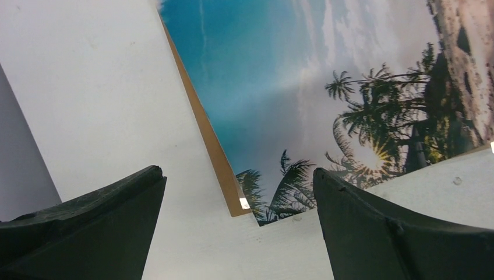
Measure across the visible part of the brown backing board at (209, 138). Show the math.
Physical size ~ 18.0 cm
Endpoints: (163, 26), (241, 214)
Size in pixels = sqrt((241 - 163)**2 + (214 - 26)**2) = 204 px
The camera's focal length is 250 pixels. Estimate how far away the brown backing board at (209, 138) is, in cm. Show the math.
Depth = focal length * physical size / size in pixels = 250 * 18.0 / 204 = 22.1 cm
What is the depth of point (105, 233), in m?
0.088
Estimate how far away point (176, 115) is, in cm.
22.8
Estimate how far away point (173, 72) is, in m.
0.222
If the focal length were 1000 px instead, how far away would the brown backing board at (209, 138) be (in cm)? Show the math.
Depth = focal length * physical size / size in pixels = 1000 * 18.0 / 204 = 88.2 cm
